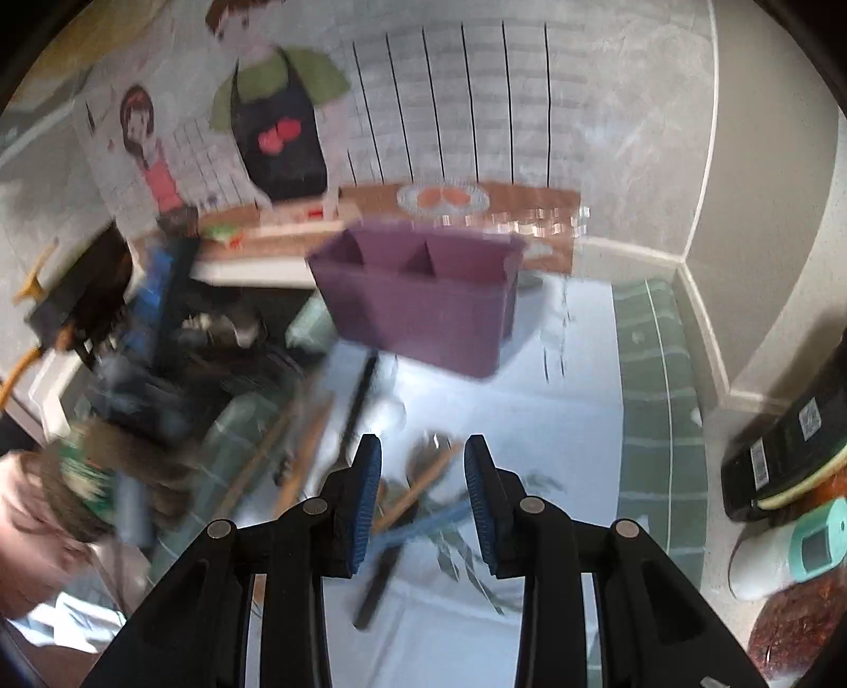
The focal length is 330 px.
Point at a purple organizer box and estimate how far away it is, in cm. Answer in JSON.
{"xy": [413, 290], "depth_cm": 24.5}
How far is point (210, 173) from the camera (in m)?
0.415
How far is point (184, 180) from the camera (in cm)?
43.6
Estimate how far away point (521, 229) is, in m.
0.352
